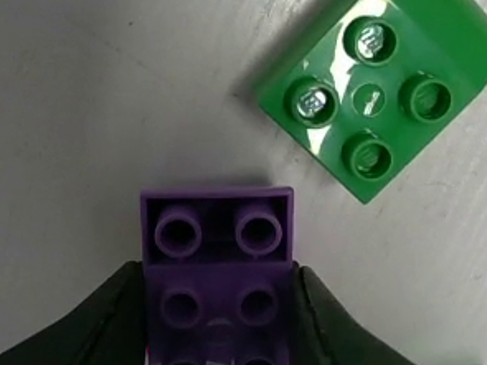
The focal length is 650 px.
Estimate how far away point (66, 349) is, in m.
0.093
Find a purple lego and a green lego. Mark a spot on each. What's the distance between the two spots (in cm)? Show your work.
Purple lego: at (218, 246), depth: about 13.8 cm
Green lego: at (401, 50), depth: about 12.3 cm
Offset across the image: about 5.2 cm
Depth offset = 13.8 - 12.3 = 1.5 cm
Distance = sqrt(offset across the image^2 + depth offset^2) = sqrt(5.2^2 + 1.5^2) = 5.4 cm
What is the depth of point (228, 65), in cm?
14.0
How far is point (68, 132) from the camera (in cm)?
14.2
